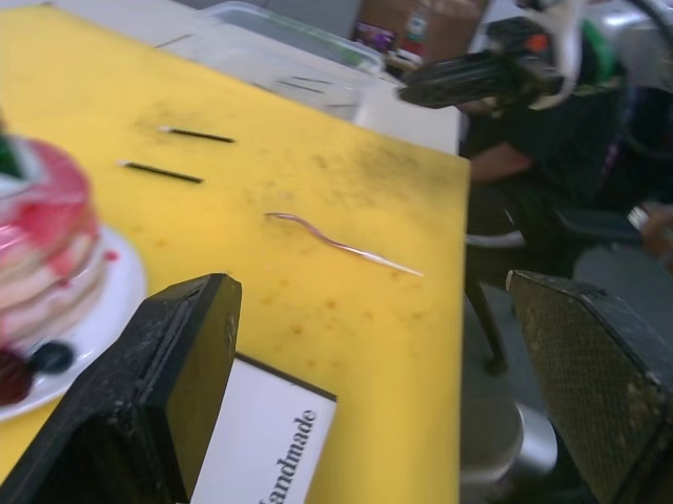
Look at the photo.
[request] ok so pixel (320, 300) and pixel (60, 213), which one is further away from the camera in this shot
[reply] pixel (320, 300)
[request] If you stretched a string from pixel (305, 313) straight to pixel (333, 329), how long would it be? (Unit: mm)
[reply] about 19 millimetres
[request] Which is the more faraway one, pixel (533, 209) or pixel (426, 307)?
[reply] pixel (533, 209)
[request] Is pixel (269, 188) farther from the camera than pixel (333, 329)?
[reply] yes
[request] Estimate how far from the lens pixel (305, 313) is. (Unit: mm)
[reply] about 246 millimetres
